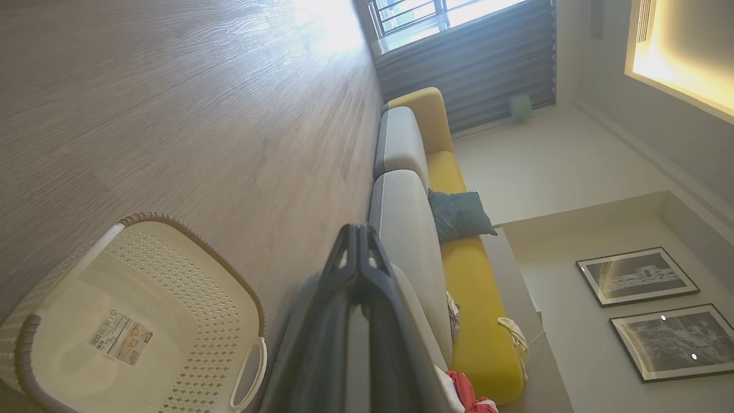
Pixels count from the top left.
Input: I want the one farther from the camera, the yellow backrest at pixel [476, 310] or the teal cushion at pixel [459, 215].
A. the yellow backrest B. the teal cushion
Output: B
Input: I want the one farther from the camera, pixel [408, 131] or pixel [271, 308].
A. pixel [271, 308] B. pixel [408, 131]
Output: B
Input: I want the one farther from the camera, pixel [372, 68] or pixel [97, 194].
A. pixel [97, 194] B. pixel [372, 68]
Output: B
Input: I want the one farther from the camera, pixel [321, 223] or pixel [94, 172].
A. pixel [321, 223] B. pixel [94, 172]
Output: A
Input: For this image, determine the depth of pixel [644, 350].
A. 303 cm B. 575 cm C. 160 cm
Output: C
